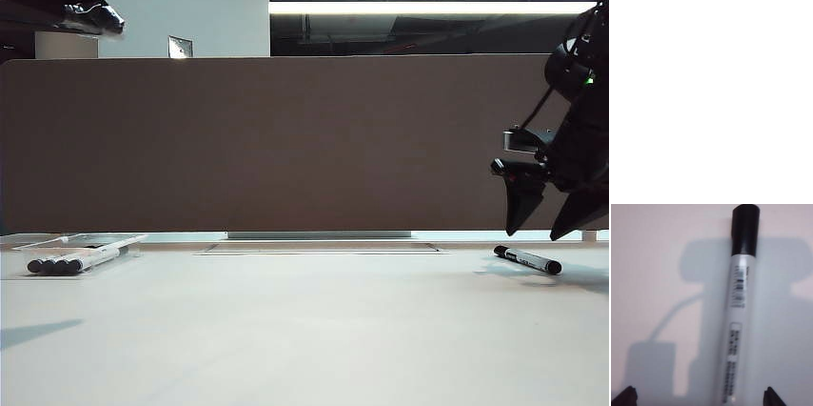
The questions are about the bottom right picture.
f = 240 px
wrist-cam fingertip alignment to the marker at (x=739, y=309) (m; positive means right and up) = (0.017, 0.009)
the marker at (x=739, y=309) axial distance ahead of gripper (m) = 0.050
